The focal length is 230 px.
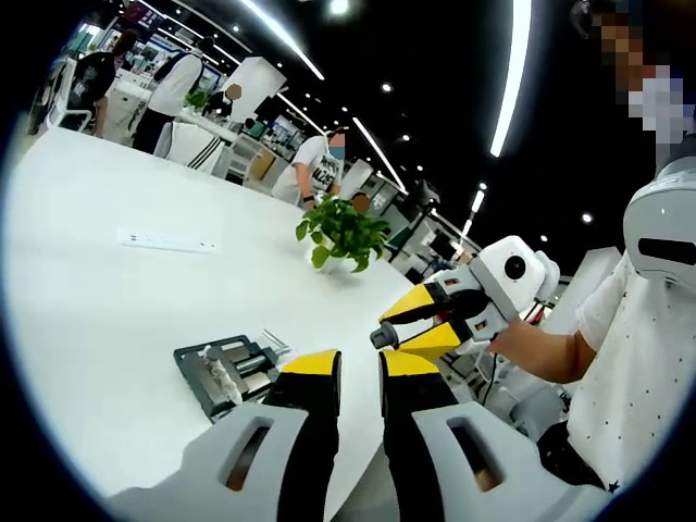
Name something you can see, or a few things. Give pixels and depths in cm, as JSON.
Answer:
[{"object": "potted green plant", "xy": [343, 233], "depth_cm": 81.5}, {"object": "vise", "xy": [234, 371], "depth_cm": 24.9}]

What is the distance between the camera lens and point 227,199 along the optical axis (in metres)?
0.85

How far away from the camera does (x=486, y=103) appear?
6.470 ft

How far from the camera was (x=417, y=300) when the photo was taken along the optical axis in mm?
166

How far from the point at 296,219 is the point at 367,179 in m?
4.54

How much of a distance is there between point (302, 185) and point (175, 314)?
1.32 metres

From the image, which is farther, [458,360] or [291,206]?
[458,360]

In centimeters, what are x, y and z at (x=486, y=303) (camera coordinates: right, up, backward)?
(13.0, -5.0, -20.1)

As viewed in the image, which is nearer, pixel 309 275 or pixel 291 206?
pixel 309 275

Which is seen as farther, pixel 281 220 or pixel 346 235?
pixel 281 220

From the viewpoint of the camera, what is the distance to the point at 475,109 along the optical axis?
7.249ft

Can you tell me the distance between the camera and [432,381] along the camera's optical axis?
0.08 m

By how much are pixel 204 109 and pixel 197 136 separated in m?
2.98

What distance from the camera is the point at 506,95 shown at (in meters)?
1.29

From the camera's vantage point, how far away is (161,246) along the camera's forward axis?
0.37m

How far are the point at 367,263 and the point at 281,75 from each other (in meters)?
5.83

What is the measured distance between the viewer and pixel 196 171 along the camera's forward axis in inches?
32.95

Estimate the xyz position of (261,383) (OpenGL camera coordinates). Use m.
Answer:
(-0.142, -0.192, -0.282)
